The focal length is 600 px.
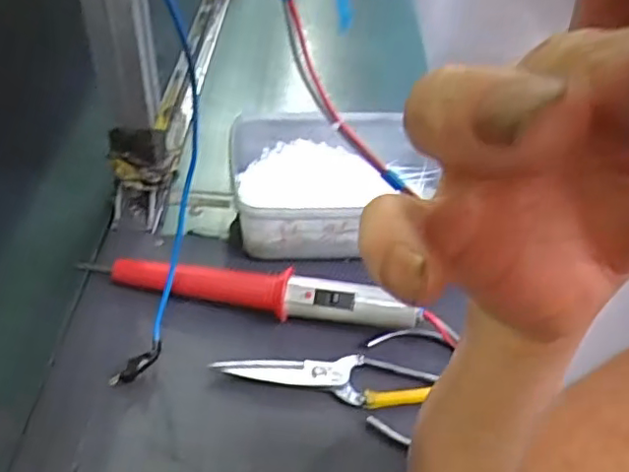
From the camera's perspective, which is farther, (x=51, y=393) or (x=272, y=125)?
(x=272, y=125)

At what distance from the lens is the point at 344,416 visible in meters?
0.438

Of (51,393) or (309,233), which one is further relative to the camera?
(309,233)

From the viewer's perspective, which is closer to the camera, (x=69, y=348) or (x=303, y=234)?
(x=69, y=348)

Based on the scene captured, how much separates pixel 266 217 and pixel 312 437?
174mm

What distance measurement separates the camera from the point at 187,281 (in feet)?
1.634

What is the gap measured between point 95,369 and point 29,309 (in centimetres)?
8.0

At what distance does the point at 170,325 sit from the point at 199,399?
0.069 metres

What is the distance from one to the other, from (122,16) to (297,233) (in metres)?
0.220

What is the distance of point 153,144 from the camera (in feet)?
1.772

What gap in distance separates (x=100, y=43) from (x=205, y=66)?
0.305 m

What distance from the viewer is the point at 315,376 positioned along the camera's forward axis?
452 mm

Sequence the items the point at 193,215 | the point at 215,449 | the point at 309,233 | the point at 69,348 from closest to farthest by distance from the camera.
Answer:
the point at 215,449, the point at 69,348, the point at 309,233, the point at 193,215

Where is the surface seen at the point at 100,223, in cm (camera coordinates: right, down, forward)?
(-19.5, -1.2, 55.6)

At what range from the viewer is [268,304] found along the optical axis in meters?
0.491

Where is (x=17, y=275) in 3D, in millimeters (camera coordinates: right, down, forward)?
(-246, 33, 505)

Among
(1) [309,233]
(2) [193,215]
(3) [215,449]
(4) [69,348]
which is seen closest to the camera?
(3) [215,449]

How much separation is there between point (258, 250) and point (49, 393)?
196 mm

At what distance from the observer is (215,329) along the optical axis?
49.2cm

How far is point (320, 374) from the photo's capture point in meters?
0.454

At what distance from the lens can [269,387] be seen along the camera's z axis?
1.470 feet

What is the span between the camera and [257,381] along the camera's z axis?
448mm

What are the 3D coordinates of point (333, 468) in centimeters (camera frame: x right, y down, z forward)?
(1.3, 15.9, 41.2)
